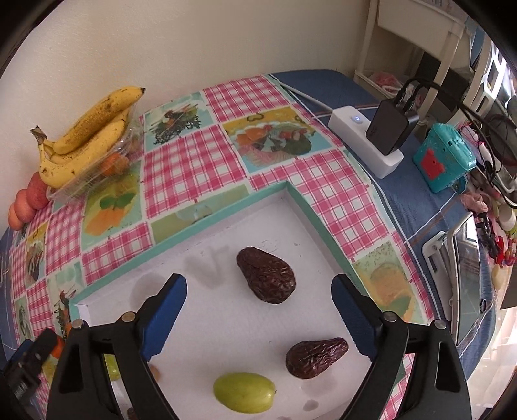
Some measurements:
Q: Tell me if the dark wrinkled date at [268, 274] would slide into a 3 in opening without touching the sides.
A: yep
Q: Which is nearer to us in this shot, the black charger or the smooth green fruit at [246, 393]?
A: the smooth green fruit
Q: dist the white tray at [225, 330] to the smooth green fruit at [246, 393]?
A: 2.4 in
